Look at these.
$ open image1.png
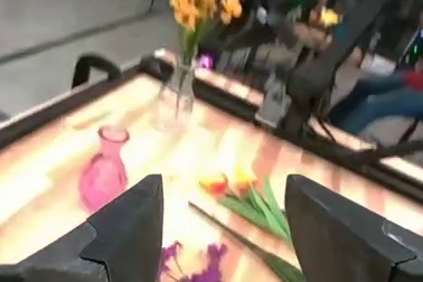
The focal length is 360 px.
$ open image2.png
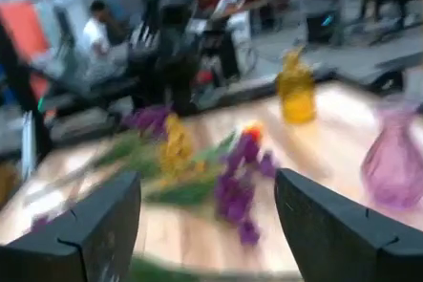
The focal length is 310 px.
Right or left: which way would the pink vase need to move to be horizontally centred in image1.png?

right

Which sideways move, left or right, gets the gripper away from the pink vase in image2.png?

left

